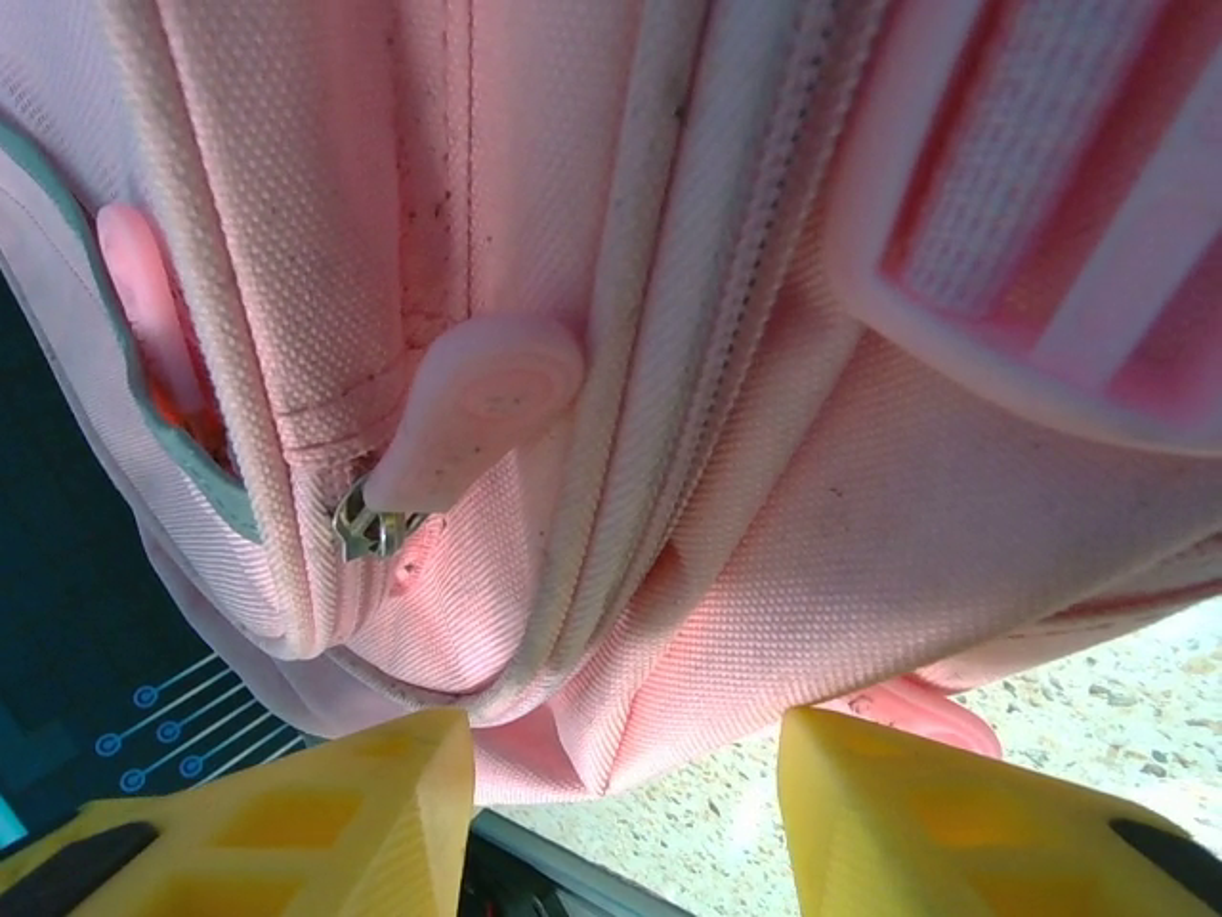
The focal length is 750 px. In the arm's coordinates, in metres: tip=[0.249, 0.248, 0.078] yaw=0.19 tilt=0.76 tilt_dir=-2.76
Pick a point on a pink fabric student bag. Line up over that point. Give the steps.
Pink fabric student bag: pixel (638, 377)
Going straight down, the gripper lands at: (666, 704)
Error right in the image ~ -0.003 m
Error up in the image ~ 0.048 m
Image right, in the arm's axes = (cos(yaw), sin(yaw)) = (cos(0.19), sin(0.19)) = (0.982, 0.189)
Image up, in the arm's axes = (-sin(yaw), cos(yaw)) = (-0.189, 0.982)
Move = error right * image right + error up * image up = -0.003 * (0.982, 0.189) + 0.048 * (-0.189, 0.982) = (-0.012, 0.047) m
Goal = tip + move = (0.249, 0.248) + (-0.012, 0.047) = (0.237, 0.295) m
Distance to move = sqrt((-0.012)**2 + 0.047**2) = 0.049 m
Lined up to begin with (within 0.02 m)? 0.049 >= 0.02, so no
